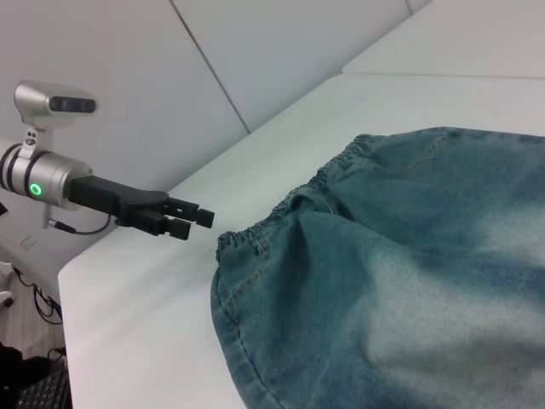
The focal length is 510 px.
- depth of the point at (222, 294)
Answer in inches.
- 20.0 in.
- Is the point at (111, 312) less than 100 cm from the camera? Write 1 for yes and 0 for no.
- 1
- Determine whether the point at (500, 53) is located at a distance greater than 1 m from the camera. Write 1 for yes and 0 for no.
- 0
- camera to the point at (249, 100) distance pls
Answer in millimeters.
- 884 mm.
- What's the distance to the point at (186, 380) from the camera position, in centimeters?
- 44.8 cm.
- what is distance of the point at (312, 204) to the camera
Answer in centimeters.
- 51.8 cm.
